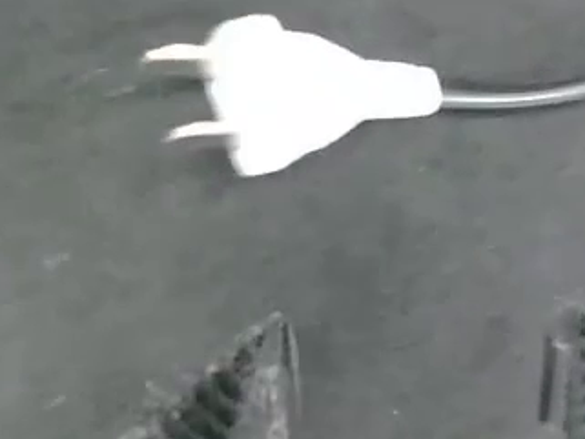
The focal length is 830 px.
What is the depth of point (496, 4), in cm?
16.6
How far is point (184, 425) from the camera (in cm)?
10.1
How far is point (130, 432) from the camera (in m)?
0.099
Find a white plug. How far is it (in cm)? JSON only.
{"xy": [288, 91], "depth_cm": 15.1}
